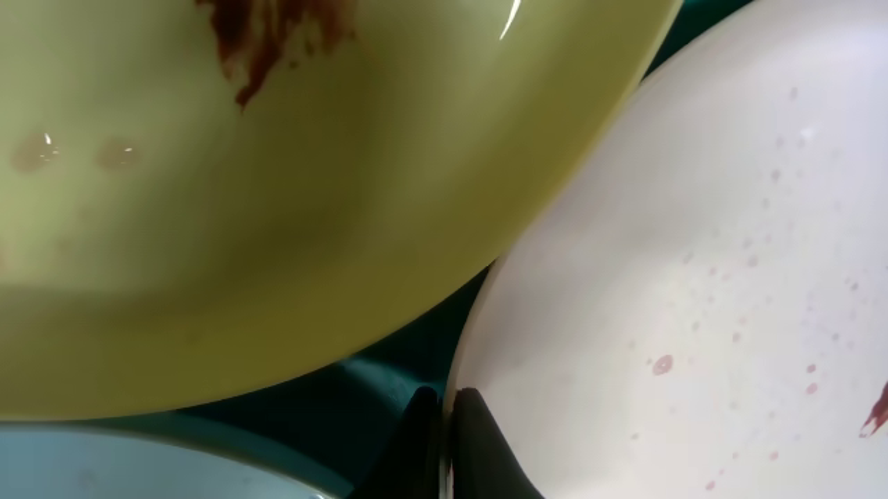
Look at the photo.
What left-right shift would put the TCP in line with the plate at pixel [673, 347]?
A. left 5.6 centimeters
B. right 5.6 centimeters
B. right 5.6 centimeters
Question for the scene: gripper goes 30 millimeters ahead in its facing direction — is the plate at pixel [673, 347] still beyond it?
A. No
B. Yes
A. No
